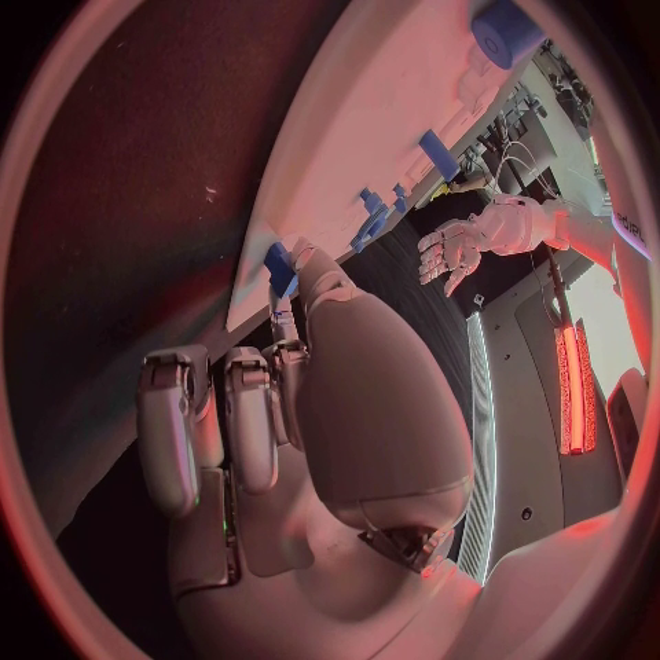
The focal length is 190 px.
[request] Camera distance of the spot at pixel [457, 333]? (Unit: m) Leave out the unit.
[reply] 1.80
[request] Tell me if the spot at pixel [186, 230] is nearer to the camera than 0.03 m.
[reply] no
[request] From the camera, how far is the spot at pixel [220, 178]? (Unit: m) Leave out the unit.
[reply] 0.06
[request] Where along the depth axis is the spot at pixel [432, 294], counting from the camera? (Unit: m) Leave out the unit.
[reply] 1.72
[request] The spot at pixel [477, 377] or the spot at pixel [202, 323]: which one is farther away from the camera?
[reply] spot at pixel [477, 377]
[request] Calculate the distance from the spot at pixel [220, 178] to the spot at pixel [464, 393]. (Unit: m) Leave out the unit.
[reply] 1.93
[request] quick q: the spot at pixel [464, 393] under 2.5 m from the cam?
[reply] yes
